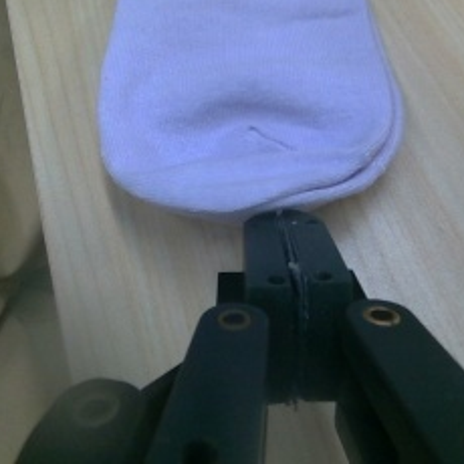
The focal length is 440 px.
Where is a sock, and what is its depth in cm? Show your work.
Pixel: (253, 105)
Endpoints: (99, 99), (400, 99)
Size in pixels = 400 − 99 = 301 px
Real size ≈ 8.6 cm
Depth = focal length × real size / size in pixels = 440 × 8.6 / 301 = 12.6 cm
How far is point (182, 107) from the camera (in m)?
0.124
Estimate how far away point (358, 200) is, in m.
0.123
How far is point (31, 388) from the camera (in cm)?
19.9
